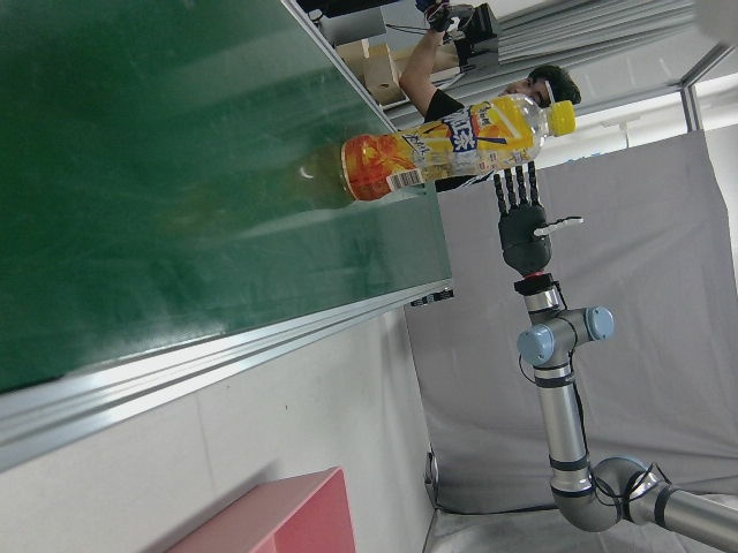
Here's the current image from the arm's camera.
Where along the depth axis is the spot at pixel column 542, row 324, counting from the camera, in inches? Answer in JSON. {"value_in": 44.0}
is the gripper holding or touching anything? nothing that i can see
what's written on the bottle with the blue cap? the bottle's cap is actually yellow, not blue.
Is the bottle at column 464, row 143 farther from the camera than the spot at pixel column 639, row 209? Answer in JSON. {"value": false}
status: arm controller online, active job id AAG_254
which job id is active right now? the active job id is AAG_254.
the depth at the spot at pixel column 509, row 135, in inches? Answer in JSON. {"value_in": 20.2}
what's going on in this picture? a sideways view shows a bottled drink standing on a green surface, with a robot arm with a black hand and a person in the background.
